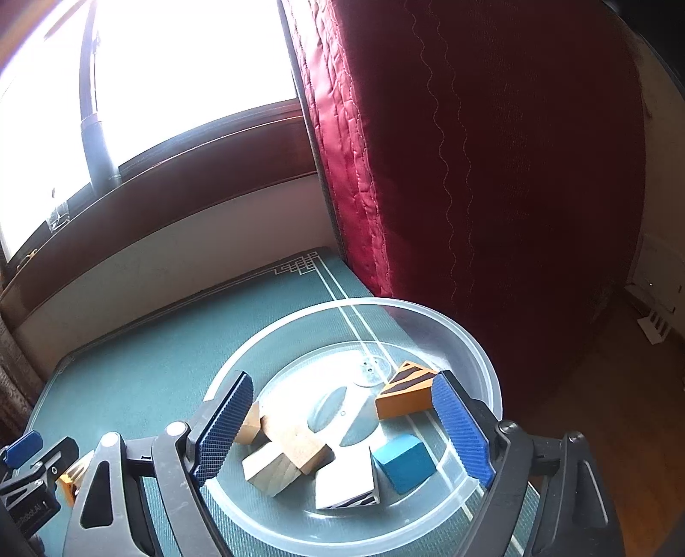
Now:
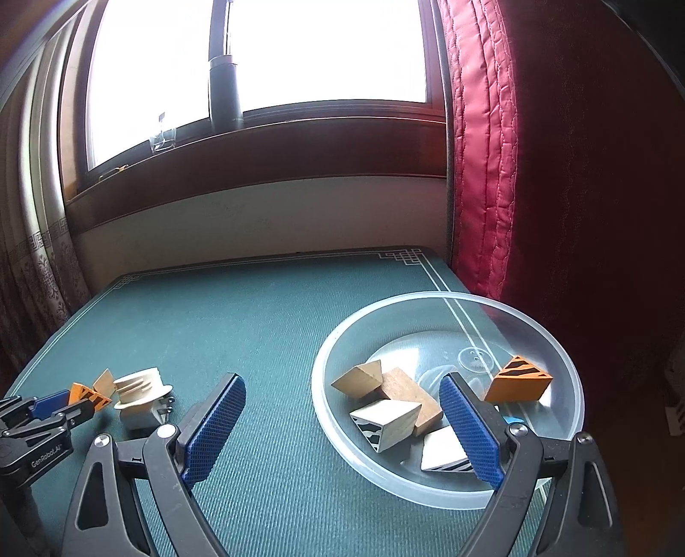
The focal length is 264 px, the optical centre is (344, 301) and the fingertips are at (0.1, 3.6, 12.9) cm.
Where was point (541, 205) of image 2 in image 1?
[408, 175]
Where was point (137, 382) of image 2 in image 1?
[79, 468]
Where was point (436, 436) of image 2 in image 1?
[322, 474]
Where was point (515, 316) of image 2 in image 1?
[406, 309]
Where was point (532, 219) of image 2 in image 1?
[403, 193]
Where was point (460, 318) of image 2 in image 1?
[354, 325]
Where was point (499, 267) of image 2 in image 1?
[381, 256]
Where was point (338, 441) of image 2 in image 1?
[228, 503]
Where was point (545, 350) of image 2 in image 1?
[448, 338]
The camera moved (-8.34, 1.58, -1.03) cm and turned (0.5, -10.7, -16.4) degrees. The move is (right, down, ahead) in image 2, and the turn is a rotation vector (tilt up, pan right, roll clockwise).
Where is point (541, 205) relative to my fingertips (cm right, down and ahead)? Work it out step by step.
Same point in image 1: (408, 175)
Lens distortion: too large to triangulate
Depth by eye ~ 20.9 cm
Right of the camera ~ 21.0 cm
Down from the camera ~ -10.2 cm
From the fingertips = (right, down, depth) - fingertips = (21.0, -10.2, 20.9) - (0.1, 3.6, 12.9) = (20.9, -13.8, 8.0) cm
Would closing now pinch that exact spot? no
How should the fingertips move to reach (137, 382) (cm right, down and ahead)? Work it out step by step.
Same point in image 1: (79, 468)
Lens distortion: too large to triangulate
Depth by eye ~ 16.5 cm
Right of the camera ~ -17.6 cm
Down from the camera ~ 6.9 cm
From the fingertips = (right, down, depth) - fingertips = (-17.6, 6.9, 16.5) - (0.1, 3.6, 12.9) = (-17.7, 3.3, 3.6) cm
Would closing now pinch that exact spot? no
